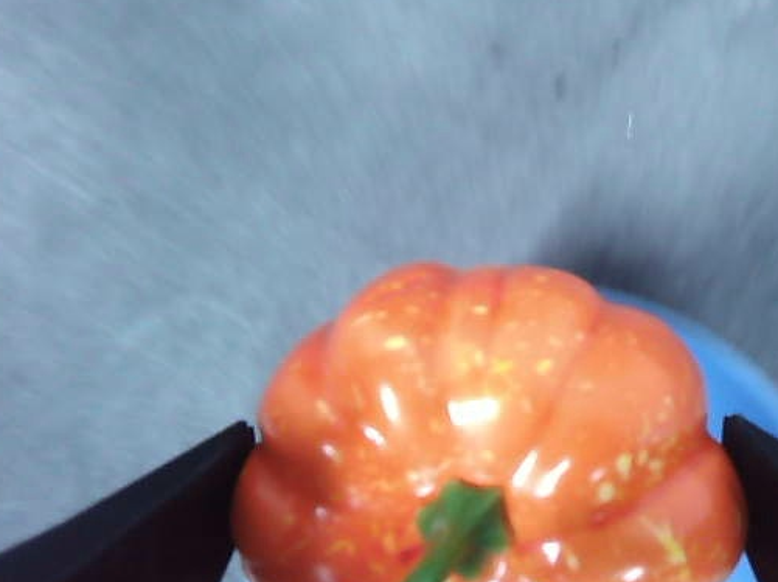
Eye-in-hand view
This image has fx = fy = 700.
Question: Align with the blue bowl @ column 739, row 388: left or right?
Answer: right

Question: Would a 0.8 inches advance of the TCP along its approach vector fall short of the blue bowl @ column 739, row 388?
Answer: Yes.

